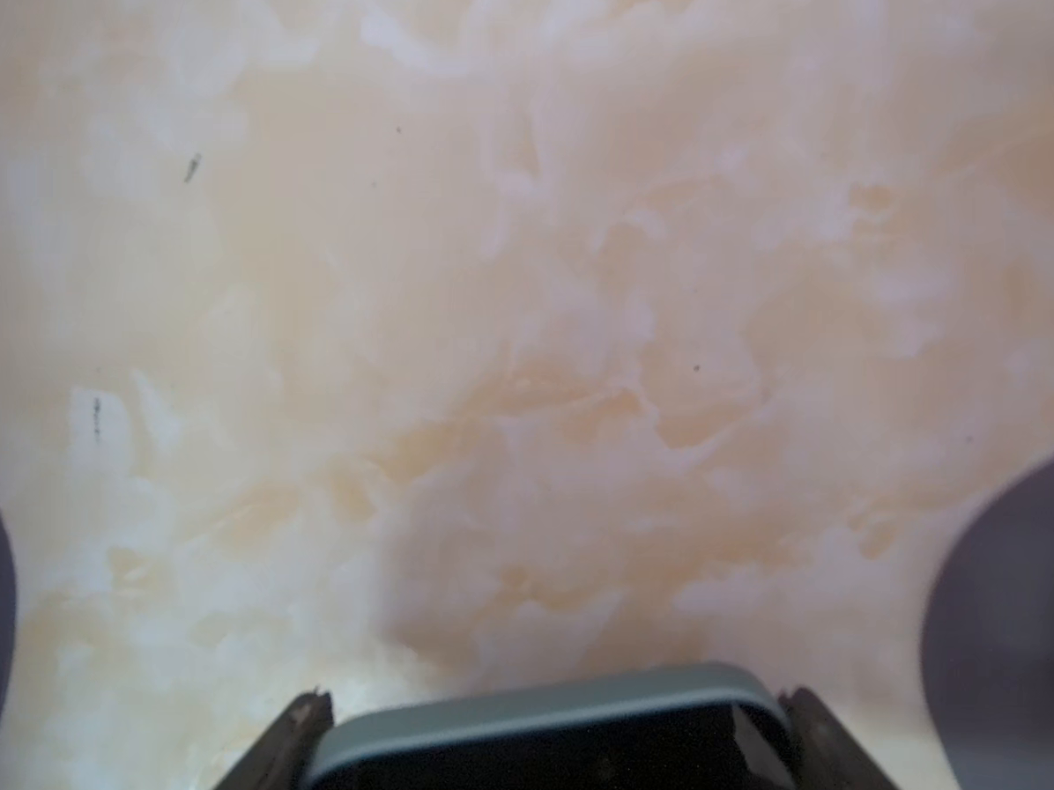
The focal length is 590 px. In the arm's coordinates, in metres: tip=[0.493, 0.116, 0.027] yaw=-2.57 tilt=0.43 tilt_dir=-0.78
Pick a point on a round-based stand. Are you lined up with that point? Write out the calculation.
Round-based stand: at (1035, 590)
Spot straight below the gripper: (547, 680)
Error right in the picture: about 0.083 m
Error up in the picture: about 0.018 m
Picture right, in the arm's axes = (cos(yaw), sin(yaw)) = (cos(-2.57), sin(-2.57)) = (-0.841, -0.541)
Picture up, in the arm's axes = (-sin(yaw), cos(yaw)) = (0.541, -0.841)
Move = error right * picture right + error up * picture up = 0.083 * (-0.841, -0.541) + 0.018 * (0.541, -0.841) = (-0.060, -0.060) m
Target = tip + move = (0.493, 0.116) + (-0.060, -0.060) = (0.433, 0.056) m
Distance to move = sqrt((-0.060)^2 + (-0.060)^2) = 0.085 m
Lined up (within 0.02 m)? 0.085 >= 0.02, so no
